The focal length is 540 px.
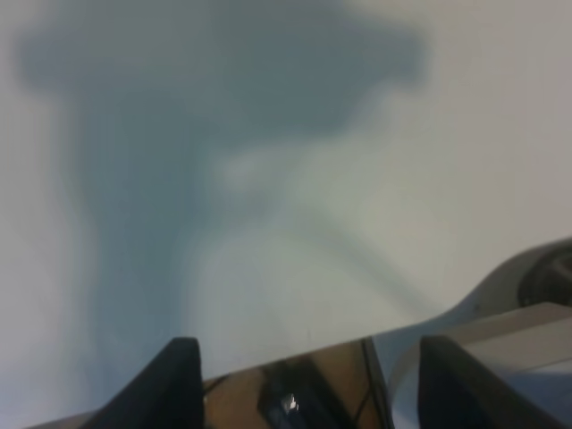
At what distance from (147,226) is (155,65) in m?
0.079

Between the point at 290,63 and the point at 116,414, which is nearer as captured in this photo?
the point at 116,414

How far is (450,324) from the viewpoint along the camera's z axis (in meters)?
0.292

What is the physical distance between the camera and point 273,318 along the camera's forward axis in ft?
0.955

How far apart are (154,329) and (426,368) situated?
0.215 meters

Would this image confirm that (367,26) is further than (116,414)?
Yes

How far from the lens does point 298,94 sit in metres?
0.257

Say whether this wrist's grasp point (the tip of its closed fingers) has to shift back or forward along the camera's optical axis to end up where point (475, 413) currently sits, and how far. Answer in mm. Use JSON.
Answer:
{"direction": "back", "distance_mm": 37}

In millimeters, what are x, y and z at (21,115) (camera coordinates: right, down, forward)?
(-129, -49, 261)

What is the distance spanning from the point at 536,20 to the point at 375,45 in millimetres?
72

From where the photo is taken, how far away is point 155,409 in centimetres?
9.0

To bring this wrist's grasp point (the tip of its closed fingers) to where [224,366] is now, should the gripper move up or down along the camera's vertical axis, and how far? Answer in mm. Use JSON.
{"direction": "down", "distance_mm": 52}

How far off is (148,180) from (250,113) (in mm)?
61

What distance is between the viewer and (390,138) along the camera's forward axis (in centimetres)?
26.3

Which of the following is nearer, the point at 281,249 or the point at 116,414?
the point at 116,414

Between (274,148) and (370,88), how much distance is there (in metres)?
0.053

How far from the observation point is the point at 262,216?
0.275 m

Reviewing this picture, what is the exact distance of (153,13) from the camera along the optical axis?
24.7cm

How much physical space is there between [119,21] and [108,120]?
4.5cm

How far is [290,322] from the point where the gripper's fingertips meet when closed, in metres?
0.170

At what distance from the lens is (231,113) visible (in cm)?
26.0

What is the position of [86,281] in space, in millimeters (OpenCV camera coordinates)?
(-107, 33, 285)

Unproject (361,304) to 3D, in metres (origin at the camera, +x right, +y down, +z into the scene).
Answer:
(0.038, 0.046, 0.289)

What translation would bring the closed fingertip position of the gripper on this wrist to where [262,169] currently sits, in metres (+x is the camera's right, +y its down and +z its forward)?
(-0.018, -0.054, 0.144)

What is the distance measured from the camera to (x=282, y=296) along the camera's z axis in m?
0.288
